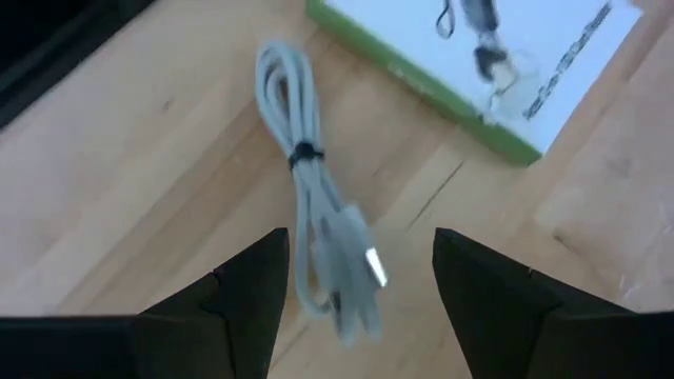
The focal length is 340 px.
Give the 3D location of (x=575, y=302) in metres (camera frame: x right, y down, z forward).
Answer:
(0.043, 0.021, 0.061)

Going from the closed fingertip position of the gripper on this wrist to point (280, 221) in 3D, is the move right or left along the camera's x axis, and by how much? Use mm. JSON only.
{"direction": "left", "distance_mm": 31}

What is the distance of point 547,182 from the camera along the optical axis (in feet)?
0.45

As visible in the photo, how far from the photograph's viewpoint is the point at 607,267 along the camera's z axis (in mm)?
128

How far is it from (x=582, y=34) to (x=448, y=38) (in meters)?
0.06

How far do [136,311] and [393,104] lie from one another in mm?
127

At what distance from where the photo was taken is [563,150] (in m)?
0.14

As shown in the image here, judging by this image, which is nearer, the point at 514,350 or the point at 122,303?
the point at 514,350

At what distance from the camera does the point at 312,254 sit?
0.11 metres

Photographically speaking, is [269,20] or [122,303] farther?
[269,20]

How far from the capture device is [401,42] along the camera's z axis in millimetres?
133

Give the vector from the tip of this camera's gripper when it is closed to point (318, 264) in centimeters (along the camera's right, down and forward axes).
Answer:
(-1.6, 0.6, 0.2)

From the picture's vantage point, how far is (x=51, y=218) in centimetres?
13.1

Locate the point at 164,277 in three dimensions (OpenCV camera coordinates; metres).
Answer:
(-0.063, 0.033, 0.126)

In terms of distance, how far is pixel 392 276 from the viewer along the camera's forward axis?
0.417 ft

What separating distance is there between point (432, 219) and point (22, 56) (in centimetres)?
18.3

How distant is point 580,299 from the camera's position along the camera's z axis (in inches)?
2.46

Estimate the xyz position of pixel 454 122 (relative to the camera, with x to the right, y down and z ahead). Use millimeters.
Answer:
(49, -27, 141)

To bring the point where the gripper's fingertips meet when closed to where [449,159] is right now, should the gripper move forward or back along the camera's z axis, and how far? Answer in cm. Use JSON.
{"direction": "forward", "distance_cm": 2.9}

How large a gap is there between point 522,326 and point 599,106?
0.13 metres

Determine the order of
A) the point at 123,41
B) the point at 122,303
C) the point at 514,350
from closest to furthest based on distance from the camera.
the point at 514,350, the point at 122,303, the point at 123,41

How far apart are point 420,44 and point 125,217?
0.433 ft

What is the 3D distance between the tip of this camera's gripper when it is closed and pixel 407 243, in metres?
0.03

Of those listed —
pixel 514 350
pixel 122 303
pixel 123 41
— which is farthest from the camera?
pixel 123 41

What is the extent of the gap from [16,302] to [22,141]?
6.3cm

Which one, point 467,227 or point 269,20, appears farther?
point 269,20

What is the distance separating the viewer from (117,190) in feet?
0.44
